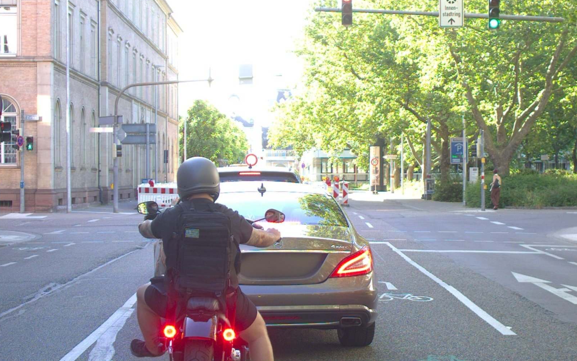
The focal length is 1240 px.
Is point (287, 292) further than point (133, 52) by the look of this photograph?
No

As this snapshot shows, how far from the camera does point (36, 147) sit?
158 ft

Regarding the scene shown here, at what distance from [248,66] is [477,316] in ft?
129

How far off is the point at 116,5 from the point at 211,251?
5507 centimetres

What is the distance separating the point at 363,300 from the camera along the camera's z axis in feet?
31.6

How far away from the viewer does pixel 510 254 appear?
23.9 metres

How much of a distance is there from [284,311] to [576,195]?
4449 cm

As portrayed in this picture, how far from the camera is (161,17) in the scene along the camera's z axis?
263 feet

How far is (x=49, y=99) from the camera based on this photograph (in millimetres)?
48420

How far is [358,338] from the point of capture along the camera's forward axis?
10.5 m

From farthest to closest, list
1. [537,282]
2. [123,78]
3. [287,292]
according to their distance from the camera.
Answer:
[123,78], [537,282], [287,292]

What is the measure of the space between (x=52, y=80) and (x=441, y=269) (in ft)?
102

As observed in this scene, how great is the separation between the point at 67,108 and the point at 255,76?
789 cm

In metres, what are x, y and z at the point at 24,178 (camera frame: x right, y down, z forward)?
(-10.32, -0.07, 48.44)

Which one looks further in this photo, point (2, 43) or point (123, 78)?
point (123, 78)

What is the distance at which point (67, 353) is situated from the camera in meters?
10.7

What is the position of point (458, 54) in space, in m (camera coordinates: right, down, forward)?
(7.58, -5.56, 55.05)

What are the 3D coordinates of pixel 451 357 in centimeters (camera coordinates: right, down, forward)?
(137, 148, 1038)

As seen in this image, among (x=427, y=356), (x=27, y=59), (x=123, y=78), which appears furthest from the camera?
(x=123, y=78)

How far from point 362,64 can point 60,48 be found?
30.3m

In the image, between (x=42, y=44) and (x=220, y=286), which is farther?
(x=42, y=44)

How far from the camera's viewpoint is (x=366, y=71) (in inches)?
3008

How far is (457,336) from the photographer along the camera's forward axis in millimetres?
11670
